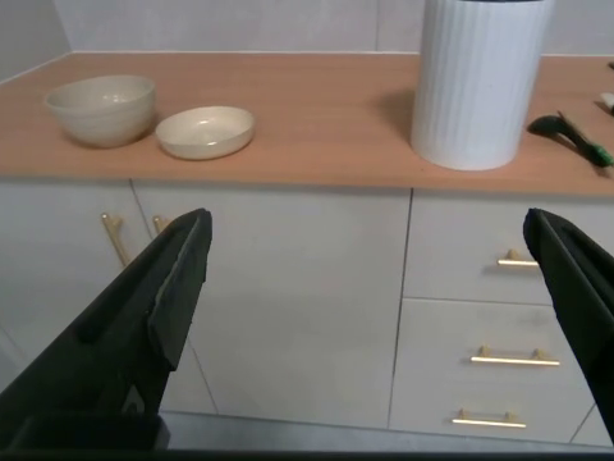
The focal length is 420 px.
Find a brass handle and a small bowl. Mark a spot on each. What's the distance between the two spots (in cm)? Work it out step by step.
Brass handle: at (113, 222), depth ≈ 55.0 cm
Small bowl: at (195, 126), depth ≈ 55.8 cm
Gap in the image plane ≈ 16.7 cm
Depth gap = 55.8 − 55.0 = 0.8 cm
Total distance = √(gap in the image plane² + depth gap²) = √(16.7² + 0.8²) = 16.7 cm
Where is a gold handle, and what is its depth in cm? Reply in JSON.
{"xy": [539, 360], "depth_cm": 63.4}
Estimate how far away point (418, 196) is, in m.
0.483
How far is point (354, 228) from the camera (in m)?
0.521
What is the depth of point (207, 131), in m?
0.560
